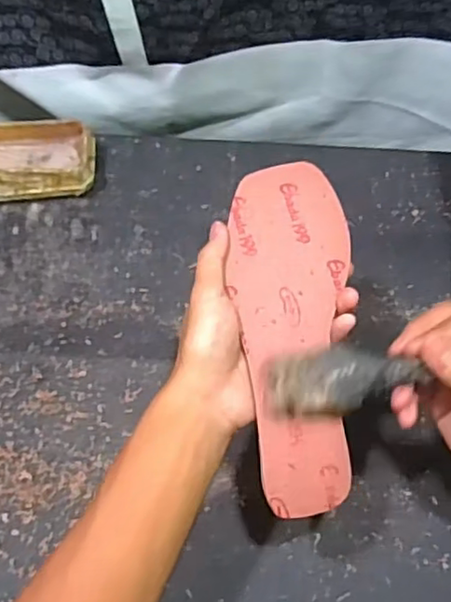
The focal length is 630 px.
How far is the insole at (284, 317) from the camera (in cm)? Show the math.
Endpoints: (286, 163), (291, 519)
Actual size ≈ 23.4 cm
Size in pixels = √((291 - 286)² + (519 - 163)²) = 356 px
Distance = focal length · actual size / size in pixels = 630 · 23.4 / 356 = 41.4 cm
